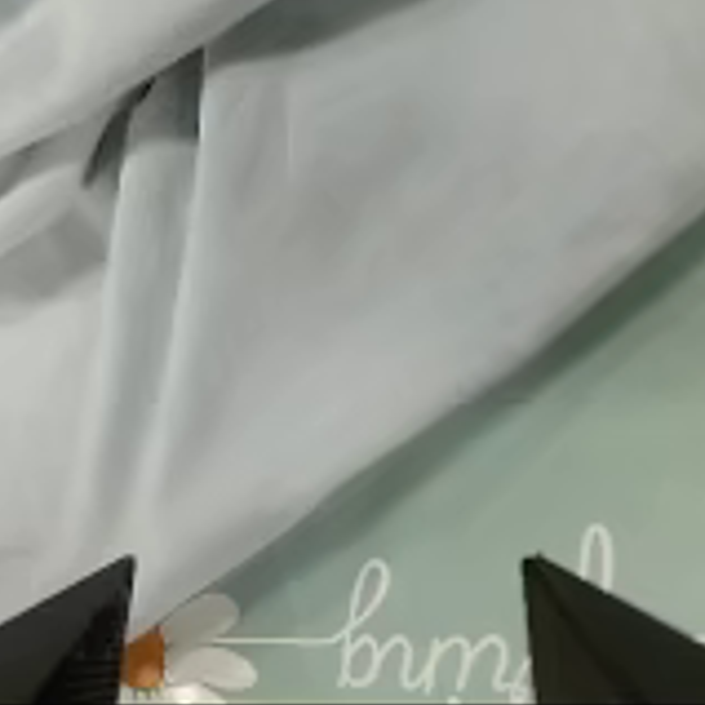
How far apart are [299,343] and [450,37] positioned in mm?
90

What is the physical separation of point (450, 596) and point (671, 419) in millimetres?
78

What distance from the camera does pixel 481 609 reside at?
0.834 feet

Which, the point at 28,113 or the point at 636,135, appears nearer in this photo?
the point at 636,135

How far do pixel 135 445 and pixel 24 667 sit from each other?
7.16 inches

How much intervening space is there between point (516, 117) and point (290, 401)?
102 millimetres

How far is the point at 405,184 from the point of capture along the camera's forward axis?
0.793 feet

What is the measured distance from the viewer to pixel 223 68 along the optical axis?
0.266m

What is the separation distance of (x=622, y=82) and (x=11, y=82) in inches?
7.76

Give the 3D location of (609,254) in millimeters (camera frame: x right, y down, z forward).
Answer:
(53, -20, 212)

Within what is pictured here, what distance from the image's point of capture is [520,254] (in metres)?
0.226

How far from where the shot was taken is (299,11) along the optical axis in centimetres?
24.7

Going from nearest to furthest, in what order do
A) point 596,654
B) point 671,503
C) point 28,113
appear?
1. point 596,654
2. point 671,503
3. point 28,113

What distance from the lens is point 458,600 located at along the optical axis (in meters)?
0.258

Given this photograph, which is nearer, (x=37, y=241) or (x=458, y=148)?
(x=458, y=148)

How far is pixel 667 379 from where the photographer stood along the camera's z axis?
21.2 centimetres

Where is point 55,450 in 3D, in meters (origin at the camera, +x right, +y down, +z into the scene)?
(-0.105, 0.034, 0.355)

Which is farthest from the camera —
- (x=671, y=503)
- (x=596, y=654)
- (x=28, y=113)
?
(x=28, y=113)

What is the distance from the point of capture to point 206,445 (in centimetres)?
30.0

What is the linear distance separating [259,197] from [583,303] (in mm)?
94

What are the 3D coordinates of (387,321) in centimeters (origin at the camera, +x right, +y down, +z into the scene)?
(0.9, -0.8, 25.4)

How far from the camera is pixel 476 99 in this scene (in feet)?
0.736

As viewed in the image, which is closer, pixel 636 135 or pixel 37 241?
pixel 636 135
